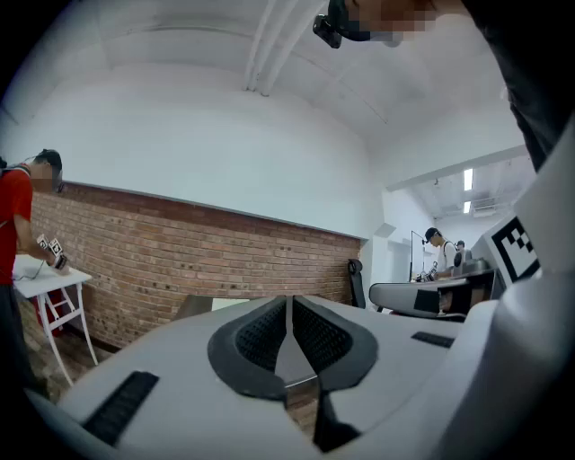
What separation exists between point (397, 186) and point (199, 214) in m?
2.365

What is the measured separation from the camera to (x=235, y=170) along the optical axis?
0.965 m

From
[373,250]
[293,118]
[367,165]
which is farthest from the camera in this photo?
[367,165]

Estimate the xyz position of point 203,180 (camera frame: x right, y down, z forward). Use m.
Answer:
(-0.613, -0.354, 0.849)

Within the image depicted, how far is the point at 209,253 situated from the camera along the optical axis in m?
0.944

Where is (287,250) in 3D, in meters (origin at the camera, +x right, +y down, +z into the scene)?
(-0.018, 0.195, 1.247)

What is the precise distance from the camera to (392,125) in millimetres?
1600

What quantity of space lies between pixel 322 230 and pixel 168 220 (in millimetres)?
1429

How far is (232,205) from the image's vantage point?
0.932m

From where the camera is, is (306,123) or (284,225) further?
(306,123)

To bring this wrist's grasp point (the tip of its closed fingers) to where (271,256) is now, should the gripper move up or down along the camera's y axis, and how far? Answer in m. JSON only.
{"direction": "down", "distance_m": 0.186}

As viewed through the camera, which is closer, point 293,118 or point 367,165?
point 293,118

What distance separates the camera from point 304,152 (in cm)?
130.4

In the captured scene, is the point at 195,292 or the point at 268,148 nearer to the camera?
the point at 195,292

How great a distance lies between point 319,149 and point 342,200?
0.658 metres

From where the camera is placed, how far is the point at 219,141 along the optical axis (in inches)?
36.16

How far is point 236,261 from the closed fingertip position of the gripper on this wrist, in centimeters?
103.5

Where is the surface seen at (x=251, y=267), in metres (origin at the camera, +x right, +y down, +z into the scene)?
(-0.313, 0.315, 1.077)

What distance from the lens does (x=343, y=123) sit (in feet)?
5.959

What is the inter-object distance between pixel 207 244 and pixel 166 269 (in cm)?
36.8

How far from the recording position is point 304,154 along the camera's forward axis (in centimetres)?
129.9

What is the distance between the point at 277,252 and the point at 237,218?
449 mm

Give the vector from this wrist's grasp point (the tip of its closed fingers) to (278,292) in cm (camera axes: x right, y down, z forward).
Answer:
(-10.6, 51.8, 104.4)

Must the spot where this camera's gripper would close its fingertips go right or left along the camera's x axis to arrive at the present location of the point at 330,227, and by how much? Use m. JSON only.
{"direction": "right", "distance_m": 0.411}

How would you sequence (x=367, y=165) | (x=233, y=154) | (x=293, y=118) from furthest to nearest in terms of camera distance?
(x=367, y=165)
(x=293, y=118)
(x=233, y=154)

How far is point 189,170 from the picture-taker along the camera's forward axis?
0.802m

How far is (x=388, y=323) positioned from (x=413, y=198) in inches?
172.66
